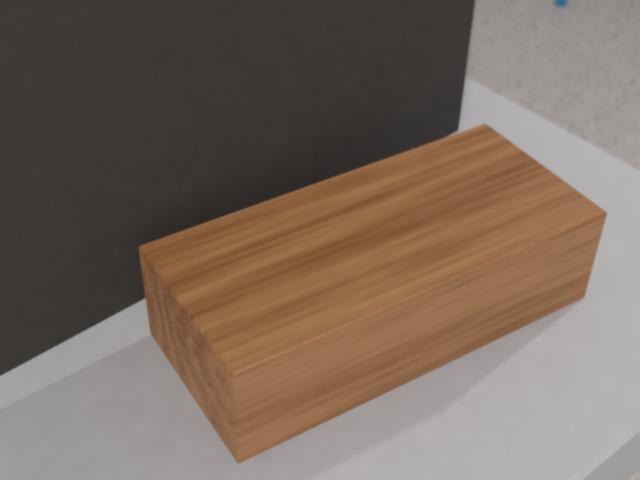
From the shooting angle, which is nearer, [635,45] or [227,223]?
[227,223]

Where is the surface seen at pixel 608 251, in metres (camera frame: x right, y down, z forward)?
(0.096, 0.004, 0.314)

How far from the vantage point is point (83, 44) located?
0.760 feet

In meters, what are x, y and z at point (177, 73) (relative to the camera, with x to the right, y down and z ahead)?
(-0.039, -0.045, 0.257)

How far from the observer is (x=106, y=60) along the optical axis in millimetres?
239

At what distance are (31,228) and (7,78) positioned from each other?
0.145 feet

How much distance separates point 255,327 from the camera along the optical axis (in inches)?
9.25

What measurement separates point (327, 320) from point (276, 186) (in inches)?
3.27

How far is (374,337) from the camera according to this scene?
246 mm

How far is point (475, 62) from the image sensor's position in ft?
6.706

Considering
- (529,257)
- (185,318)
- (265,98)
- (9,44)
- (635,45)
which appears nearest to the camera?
(9,44)

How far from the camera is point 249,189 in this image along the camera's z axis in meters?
0.301

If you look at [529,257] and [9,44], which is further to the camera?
[529,257]

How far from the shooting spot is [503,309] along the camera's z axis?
27.3 centimetres

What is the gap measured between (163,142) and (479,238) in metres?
0.093

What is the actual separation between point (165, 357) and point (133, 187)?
0.050 meters

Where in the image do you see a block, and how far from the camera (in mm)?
(364,282), 248 mm

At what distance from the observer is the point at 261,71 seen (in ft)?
0.913
